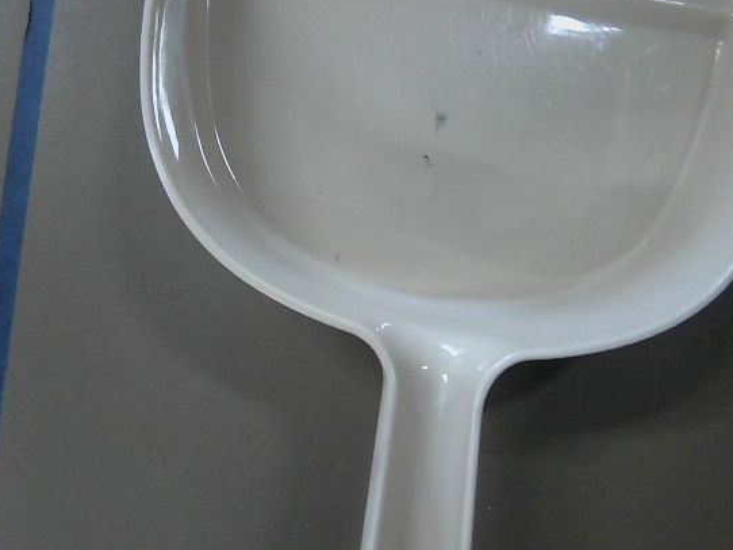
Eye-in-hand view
How far from the camera would you say the spot at <298, 283> is? Roughly is fine. Answer: 224 mm
Give me the depth of the spot at <689, 45>. Roughly is fine. Answer: 256 mm
Does the gap between the lens and the spot at <383, 168> exceed 100 mm? Answer: yes
